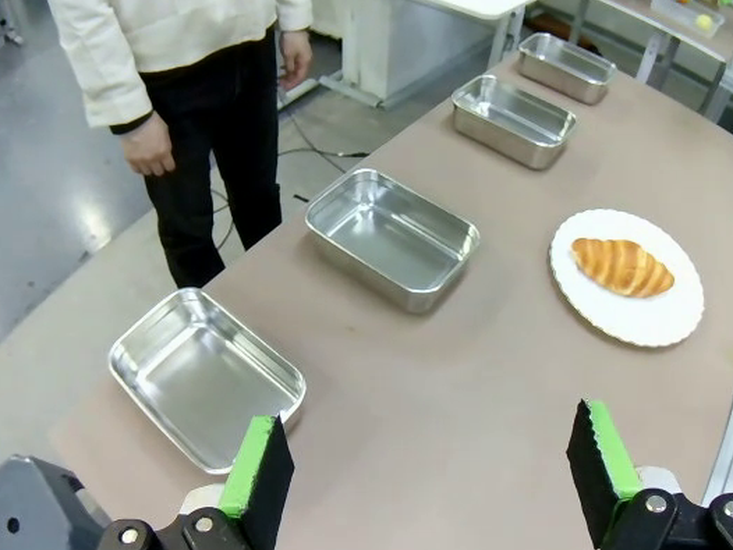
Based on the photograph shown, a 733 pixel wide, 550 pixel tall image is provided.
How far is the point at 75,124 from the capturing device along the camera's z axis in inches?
89.63

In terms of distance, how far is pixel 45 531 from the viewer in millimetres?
731

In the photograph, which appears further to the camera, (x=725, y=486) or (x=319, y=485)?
(x=725, y=486)

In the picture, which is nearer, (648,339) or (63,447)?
(63,447)

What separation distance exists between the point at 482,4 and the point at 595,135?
0.58 metres

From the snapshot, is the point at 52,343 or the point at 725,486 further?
the point at 52,343

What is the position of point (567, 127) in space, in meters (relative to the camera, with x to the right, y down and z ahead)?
(0.319, -0.239, 0.742)

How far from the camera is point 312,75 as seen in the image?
247.3cm

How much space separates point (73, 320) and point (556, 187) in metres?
1.60

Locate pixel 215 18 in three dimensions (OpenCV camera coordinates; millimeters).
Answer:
(-254, -424, 741)

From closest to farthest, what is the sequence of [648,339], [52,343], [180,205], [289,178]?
1. [648,339]
2. [180,205]
3. [52,343]
4. [289,178]

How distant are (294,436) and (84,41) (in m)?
0.62

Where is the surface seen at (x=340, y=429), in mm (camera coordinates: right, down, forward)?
(-26, 150, 477)

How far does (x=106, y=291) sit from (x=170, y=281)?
250 mm

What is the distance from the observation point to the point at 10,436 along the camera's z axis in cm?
130.9

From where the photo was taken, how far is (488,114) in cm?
81.2

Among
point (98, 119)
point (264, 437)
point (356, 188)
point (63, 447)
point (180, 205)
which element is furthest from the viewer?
point (180, 205)

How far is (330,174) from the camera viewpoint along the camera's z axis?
2058 mm

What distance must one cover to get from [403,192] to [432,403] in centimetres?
26.1

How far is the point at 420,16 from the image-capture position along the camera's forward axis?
2053 millimetres

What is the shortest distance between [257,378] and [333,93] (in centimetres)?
215.5

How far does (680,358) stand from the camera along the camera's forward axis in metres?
0.53

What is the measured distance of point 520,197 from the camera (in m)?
0.69
